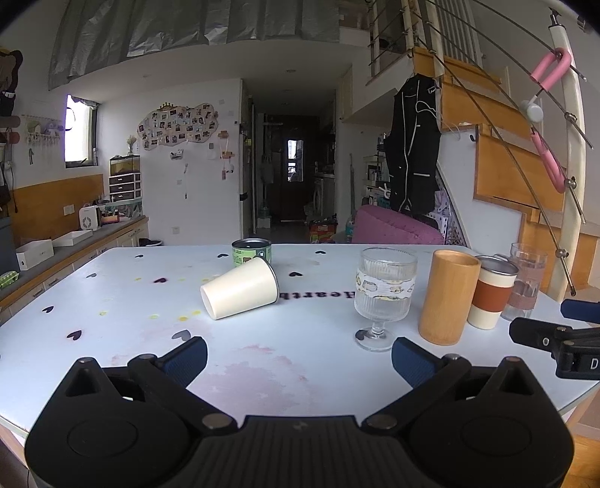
Operator: Camera-to-wooden tumbler @ column 448, row 297 range, in millimeters? Just the number.
Robot: 322
Operator: Which is farther away in this picture, the pale blue bench @ column 263, row 360 or the spot at pixel column 296, row 285?
Robot: spot at pixel column 296, row 285
Operator: I'm trying to figure out if the cream cup @ column 240, row 288 or the spot at pixel column 473, row 213 is closer to the camera. Which?
Robot: cream cup @ column 240, row 288
